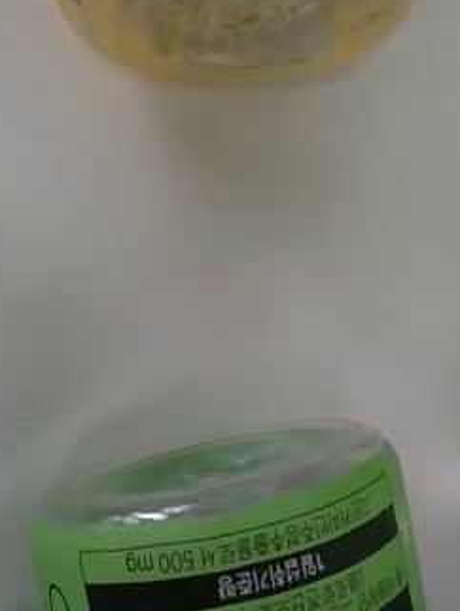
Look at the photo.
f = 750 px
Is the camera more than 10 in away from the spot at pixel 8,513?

No

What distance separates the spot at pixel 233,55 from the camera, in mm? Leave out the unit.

156

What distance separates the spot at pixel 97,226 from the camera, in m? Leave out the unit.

0.158

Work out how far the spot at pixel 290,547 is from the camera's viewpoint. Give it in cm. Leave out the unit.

9.7

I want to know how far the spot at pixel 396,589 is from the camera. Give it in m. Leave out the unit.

0.106

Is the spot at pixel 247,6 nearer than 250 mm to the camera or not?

Yes

